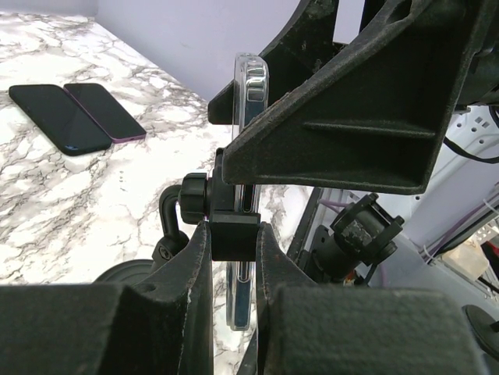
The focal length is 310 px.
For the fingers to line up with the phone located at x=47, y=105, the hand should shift 29.6 centimeters to the left.
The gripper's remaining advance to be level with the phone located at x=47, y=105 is 30.6 centimeters.
